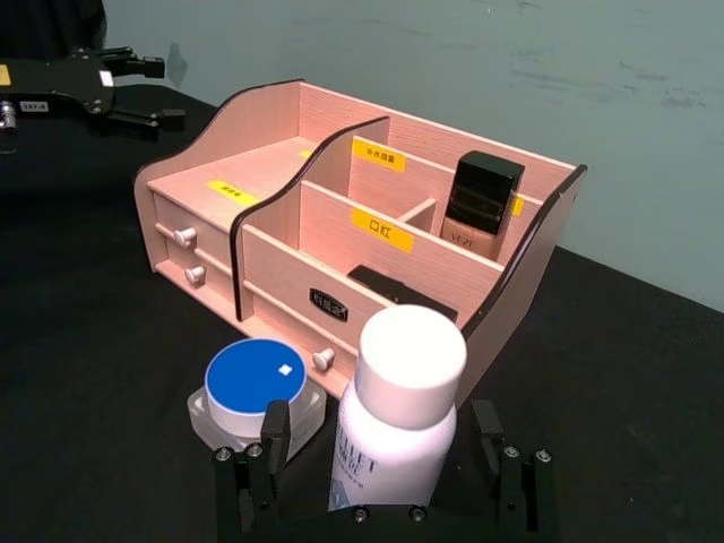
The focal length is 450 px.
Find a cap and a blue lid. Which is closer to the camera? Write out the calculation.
Cap: at (413, 350), depth ≈ 14.2 cm
Blue lid: at (255, 372), depth ≈ 24.1 cm
Compare the depths: 14.2 < 24.1
Closer: cap
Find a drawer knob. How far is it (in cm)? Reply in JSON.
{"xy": [184, 236], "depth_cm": 33.1}
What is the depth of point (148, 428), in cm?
26.8
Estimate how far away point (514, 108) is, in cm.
47.9
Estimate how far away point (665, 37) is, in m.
0.377
